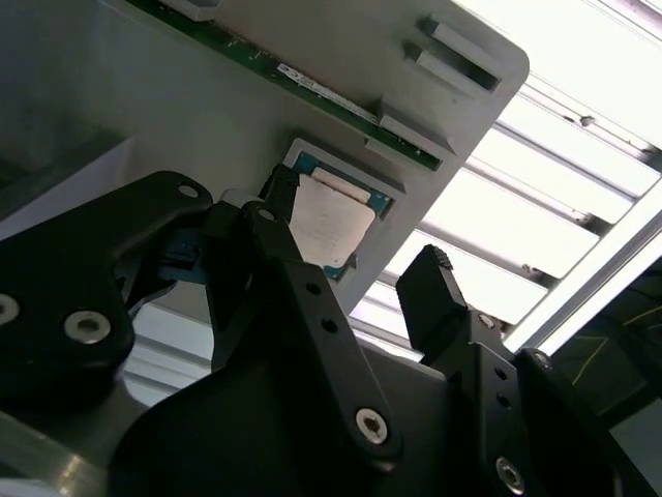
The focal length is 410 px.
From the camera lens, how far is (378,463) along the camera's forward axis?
58 millimetres

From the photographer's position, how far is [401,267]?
232mm

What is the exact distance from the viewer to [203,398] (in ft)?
0.215

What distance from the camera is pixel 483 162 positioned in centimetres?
19.8

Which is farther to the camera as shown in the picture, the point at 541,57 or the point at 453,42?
the point at 541,57

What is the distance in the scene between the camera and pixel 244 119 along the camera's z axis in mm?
185

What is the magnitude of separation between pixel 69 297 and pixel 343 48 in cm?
14.4

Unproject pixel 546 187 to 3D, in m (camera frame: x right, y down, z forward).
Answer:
(0.109, -0.029, 0.204)

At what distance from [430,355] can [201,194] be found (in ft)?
0.267

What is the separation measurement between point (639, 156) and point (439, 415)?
7.34 inches

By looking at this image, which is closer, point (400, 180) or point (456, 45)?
point (456, 45)

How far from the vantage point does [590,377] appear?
1418 mm

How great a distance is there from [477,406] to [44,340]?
2.97 inches

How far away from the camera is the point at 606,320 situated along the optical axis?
1.258 m

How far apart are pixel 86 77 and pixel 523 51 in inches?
7.36

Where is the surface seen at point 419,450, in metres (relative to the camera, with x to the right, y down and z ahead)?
(0.016, 0.036, 0.071)

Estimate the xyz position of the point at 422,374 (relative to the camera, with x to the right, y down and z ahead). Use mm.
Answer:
(21, 29, 92)

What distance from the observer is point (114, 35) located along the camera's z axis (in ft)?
0.555

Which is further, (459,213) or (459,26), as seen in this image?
(459,213)

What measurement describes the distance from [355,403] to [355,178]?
5.20 inches

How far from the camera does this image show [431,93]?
17.6 cm

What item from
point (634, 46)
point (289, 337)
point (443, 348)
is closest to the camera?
point (289, 337)

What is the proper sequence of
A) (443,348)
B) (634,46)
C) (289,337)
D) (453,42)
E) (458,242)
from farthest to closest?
(458,242)
(634,46)
(453,42)
(443,348)
(289,337)
